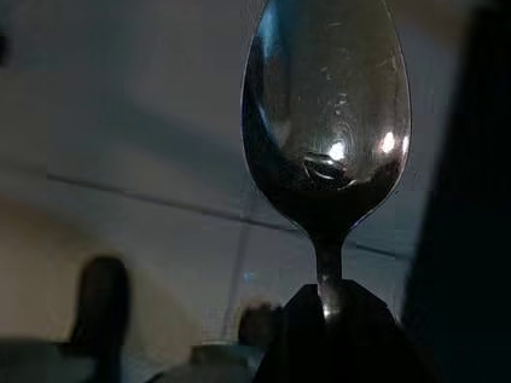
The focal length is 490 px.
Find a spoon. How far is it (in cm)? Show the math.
Location: (327, 104)
Opposite edges: (242, 136), (410, 136)
Size in the image = 410 − 242 = 168 px
True size ≈ 3.9 cm
Distance = focal length × true size ÷ size in the image = 490 × 3.9 ÷ 168 = 11.4 cm
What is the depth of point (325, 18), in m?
0.11
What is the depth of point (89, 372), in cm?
62.4
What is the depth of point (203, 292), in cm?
64.2
